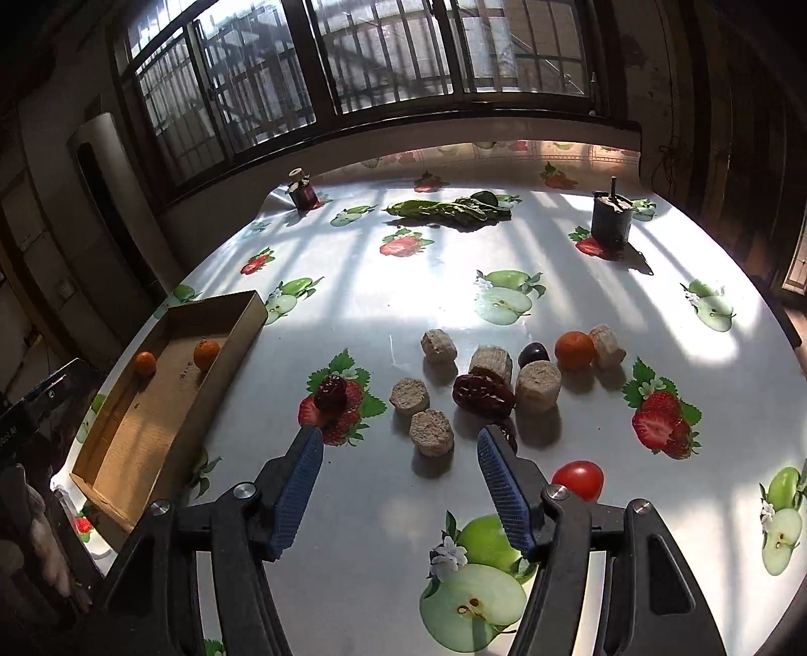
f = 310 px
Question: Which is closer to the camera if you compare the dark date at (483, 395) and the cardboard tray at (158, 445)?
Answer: the dark date

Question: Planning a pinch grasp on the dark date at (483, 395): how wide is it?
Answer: 2.8 cm

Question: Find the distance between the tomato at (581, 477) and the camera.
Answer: 13.9 cm

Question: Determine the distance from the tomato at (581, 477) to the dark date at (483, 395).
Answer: 8.3 cm

